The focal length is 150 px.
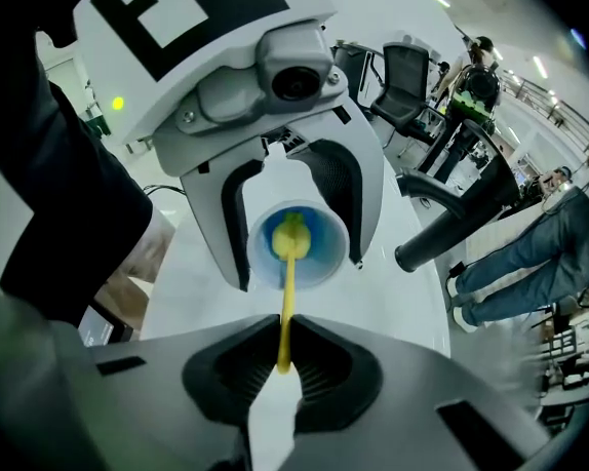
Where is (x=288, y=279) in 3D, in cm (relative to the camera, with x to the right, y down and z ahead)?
(-0.4, 3.6, 12.1)

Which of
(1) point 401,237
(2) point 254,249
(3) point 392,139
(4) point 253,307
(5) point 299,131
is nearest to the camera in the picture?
(5) point 299,131

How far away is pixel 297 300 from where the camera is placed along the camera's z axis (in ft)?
0.654

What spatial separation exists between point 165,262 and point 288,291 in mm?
189

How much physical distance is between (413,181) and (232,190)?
158mm

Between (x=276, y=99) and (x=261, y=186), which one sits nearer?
(x=276, y=99)

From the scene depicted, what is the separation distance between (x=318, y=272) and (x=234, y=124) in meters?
0.133

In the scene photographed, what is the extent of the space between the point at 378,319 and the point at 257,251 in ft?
0.600

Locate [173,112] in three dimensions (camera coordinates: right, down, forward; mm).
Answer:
(-71, -74, 62)

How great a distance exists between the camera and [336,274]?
0.445 ft

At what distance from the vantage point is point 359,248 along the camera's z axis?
0.130 metres

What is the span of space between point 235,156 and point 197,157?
0.025 meters

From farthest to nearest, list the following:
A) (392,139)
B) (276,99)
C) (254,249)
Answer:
(392,139) → (254,249) → (276,99)

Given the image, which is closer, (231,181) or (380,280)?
(231,181)

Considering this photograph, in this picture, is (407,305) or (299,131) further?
(407,305)

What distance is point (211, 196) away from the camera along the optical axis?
9.7 cm

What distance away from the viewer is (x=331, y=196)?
140 mm

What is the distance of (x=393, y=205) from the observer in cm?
28.3

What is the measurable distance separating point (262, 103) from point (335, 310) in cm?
22.3

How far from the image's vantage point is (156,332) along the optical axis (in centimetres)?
12.9

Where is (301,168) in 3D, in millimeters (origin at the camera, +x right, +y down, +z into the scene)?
(16, -150, 333)

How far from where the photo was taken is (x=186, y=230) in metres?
0.209

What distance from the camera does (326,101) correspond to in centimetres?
8.1
